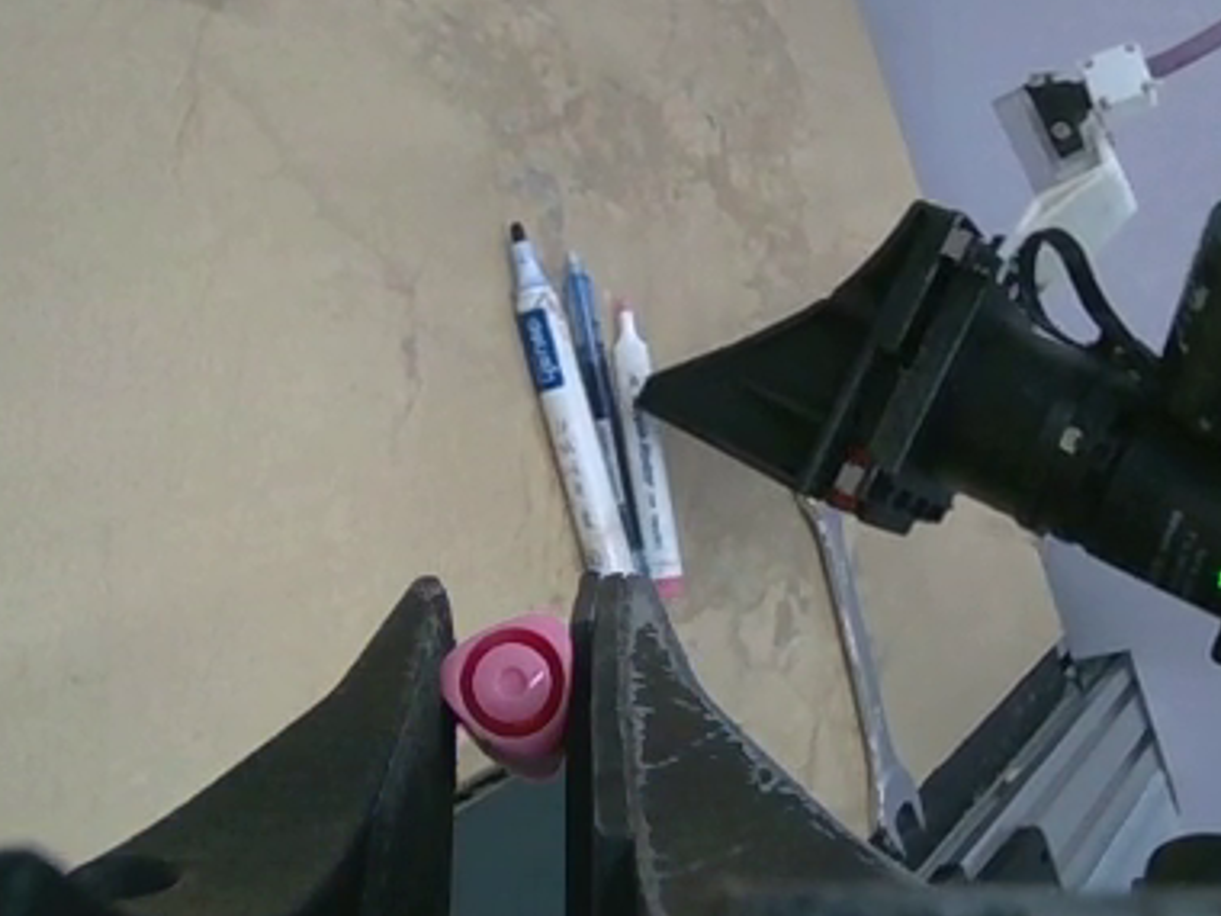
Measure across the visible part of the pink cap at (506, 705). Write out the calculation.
Physical size ~ 1.2 cm
Edges: (506, 625), (506, 766)
Size in the image = 766 - 625 = 141 px
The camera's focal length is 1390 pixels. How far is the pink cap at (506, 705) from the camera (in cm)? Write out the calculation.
Depth = focal length * physical size / size in the image = 1390 * 1.2 / 141 = 11.8 cm
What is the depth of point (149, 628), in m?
0.334
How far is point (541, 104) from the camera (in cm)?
51.6
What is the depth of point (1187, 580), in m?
0.394
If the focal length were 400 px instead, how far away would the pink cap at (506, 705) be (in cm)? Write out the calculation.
Depth = focal length * physical size / size in the image = 400 * 1.2 / 141 = 3.4 cm
